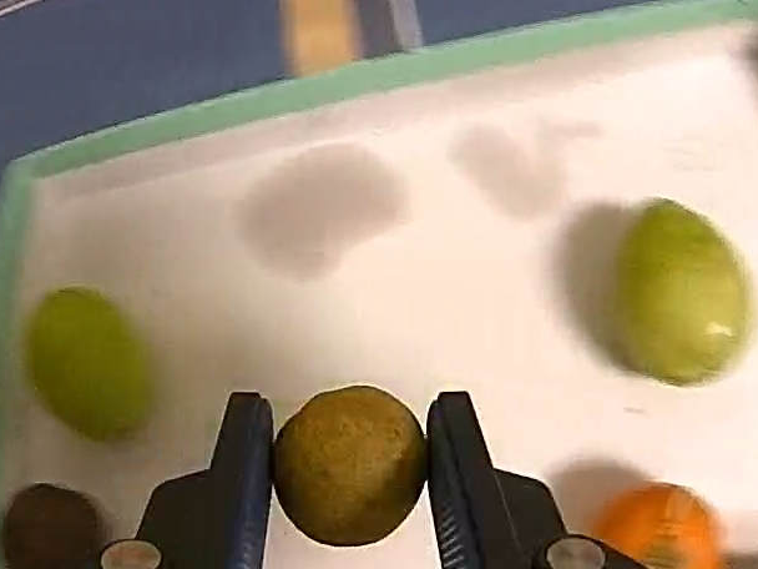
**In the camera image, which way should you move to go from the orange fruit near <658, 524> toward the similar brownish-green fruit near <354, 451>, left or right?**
left

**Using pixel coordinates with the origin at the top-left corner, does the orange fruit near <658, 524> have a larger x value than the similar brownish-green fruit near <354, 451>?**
yes

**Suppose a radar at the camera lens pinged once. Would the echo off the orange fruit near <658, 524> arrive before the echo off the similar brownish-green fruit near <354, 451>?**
no

